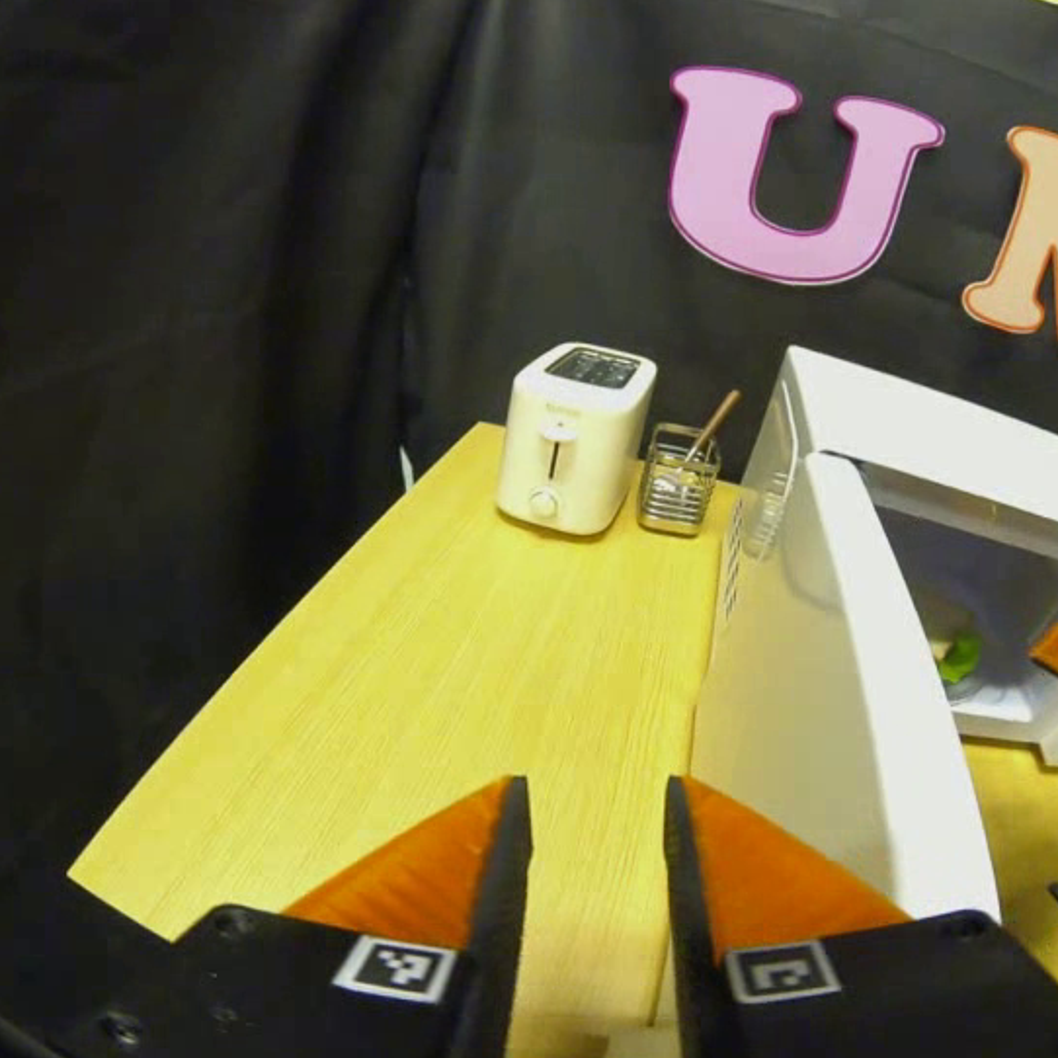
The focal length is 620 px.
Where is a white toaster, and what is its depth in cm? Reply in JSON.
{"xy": [584, 381], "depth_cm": 59.5}
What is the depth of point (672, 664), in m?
0.476
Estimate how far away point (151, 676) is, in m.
0.479
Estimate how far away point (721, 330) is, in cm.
73.2
